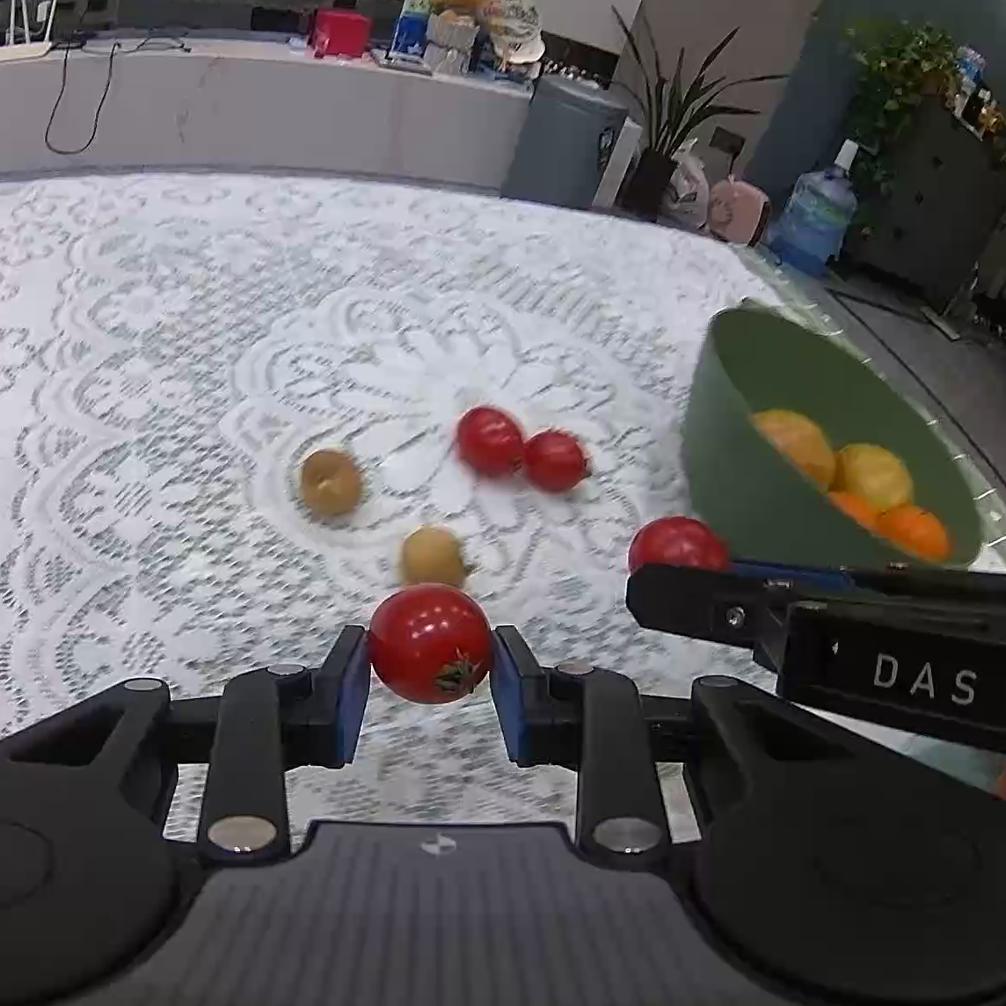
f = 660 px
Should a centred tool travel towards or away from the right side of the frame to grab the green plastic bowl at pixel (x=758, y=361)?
towards
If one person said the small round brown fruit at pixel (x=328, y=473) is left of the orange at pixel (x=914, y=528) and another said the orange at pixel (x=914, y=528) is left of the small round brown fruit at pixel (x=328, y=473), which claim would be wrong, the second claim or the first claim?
the second claim
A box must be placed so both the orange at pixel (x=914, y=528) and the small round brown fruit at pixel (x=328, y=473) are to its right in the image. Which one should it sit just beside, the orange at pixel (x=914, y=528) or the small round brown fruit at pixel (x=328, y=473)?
the small round brown fruit
